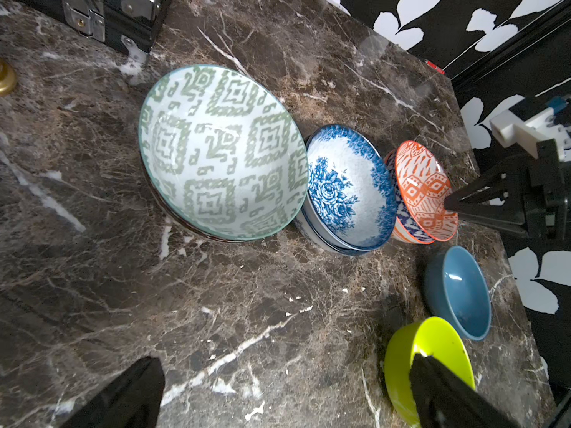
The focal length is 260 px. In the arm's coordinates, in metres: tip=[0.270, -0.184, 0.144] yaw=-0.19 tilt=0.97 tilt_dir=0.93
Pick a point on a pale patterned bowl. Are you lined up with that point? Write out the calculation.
Pale patterned bowl: at (222, 146)
Spot straight below the gripper: (195, 348)
Error right in the picture ≈ -0.006 m (measured in the arm's xy plane; from this camera angle, the point appears right of the landing spot)
Error up in the picture ≈ 0.147 m
Picture right, in the arm's axes = (cos(yaw), sin(yaw)) = (cos(-0.19), sin(-0.19)) = (0.982, -0.189)
Picture up, in the arm's axes = (-sin(yaw), cos(yaw)) = (0.189, 0.982)
Move = error right · picture right + error up · picture up = -0.006 · (0.982, -0.189) + 0.147 · (0.189, 0.982) = (0.022, 0.145) m
Goal = tip + move = (0.270, -0.184) + (0.022, 0.145) = (0.292, -0.039) m
Distance to move = √(0.022² + 0.145²) = 0.147 m
Lined up (within 0.02 m)? 0.147 ≥ 0.02, so no
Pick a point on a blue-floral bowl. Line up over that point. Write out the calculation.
Blue-floral bowl: at (350, 187)
Spot straight below the gripper: (195, 348)
Error right in the picture ≈ 0.141 m
Error up in the picture ≈ 0.150 m
Picture right, in the arm's axes = (cos(yaw), sin(yaw)) = (cos(-0.19), sin(-0.19)) = (0.982, -0.189)
Picture up, in the arm's axes = (-sin(yaw), cos(yaw)) = (0.189, 0.982)
Move = error right · picture right + error up · picture up = 0.141 · (0.982, -0.189) + 0.150 · (0.189, 0.982) = (0.167, 0.121) m
Goal = tip + move = (0.270, -0.184) + (0.167, 0.121) = (0.437, -0.063) m
Distance to move = √(0.167² + 0.121²) = 0.206 m
Lined up already (within 0.02 m)? 0.206 ≥ 0.02, so no
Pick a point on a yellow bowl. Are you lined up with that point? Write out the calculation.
Yellow bowl: at (432, 338)
Spot straight below the gripper: (195, 348)
Error right in the picture ≈ 0.258 m
Error up in the picture ≈ 0.002 m
Picture right, in the arm's axes = (cos(yaw), sin(yaw)) = (cos(-0.19), sin(-0.19)) = (0.982, -0.189)
Picture up, in the arm's axes = (-sin(yaw), cos(yaw)) = (0.189, 0.982)
Move = error right · picture right + error up · picture up = 0.258 · (0.982, -0.189) + 0.002 · (0.189, 0.982) = (0.254, -0.047) m
Goal = tip + move = (0.270, -0.184) + (0.254, -0.047) = (0.524, -0.231) m
Distance to move = √(0.254² + (-0.047)²) = 0.258 m
Lined up (within 0.02 m)? 0.258 ≥ 0.02, so no
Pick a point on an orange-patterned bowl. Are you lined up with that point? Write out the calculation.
Orange-patterned bowl: at (424, 186)
Spot straight below the gripper: (195, 348)
Error right in the picture ≈ 0.253 m
Error up in the picture ≈ 0.173 m
Picture right, in the arm's axes = (cos(yaw), sin(yaw)) = (cos(-0.19), sin(-0.19)) = (0.982, -0.189)
Picture up, in the arm's axes = (-sin(yaw), cos(yaw)) = (0.189, 0.982)
Move = error right · picture right + error up · picture up = 0.253 · (0.982, -0.189) + 0.173 · (0.189, 0.982) = (0.281, 0.122) m
Goal = tip + move = (0.270, -0.184) + (0.281, 0.122) = (0.551, -0.062) m
Distance to move = √(0.281² + 0.122²) = 0.306 m
Lined up (within 0.02 m)? 0.306 ≥ 0.02, so no
